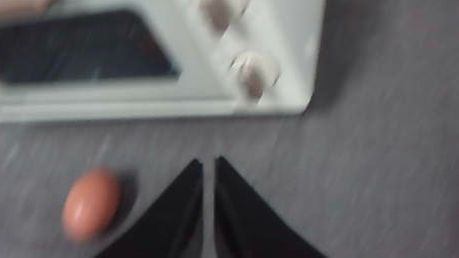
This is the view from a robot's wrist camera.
Side to side, the width of the egg is about 4.3 cm.
